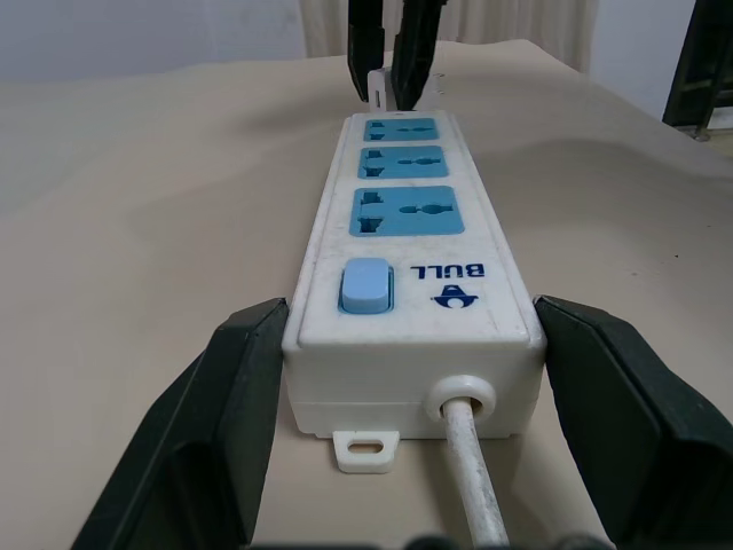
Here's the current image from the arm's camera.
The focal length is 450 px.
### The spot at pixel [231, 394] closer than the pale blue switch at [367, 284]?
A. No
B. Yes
B.

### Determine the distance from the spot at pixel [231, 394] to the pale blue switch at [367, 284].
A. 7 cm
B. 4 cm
B.

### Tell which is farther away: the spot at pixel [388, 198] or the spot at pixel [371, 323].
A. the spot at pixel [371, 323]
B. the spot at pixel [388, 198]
B.

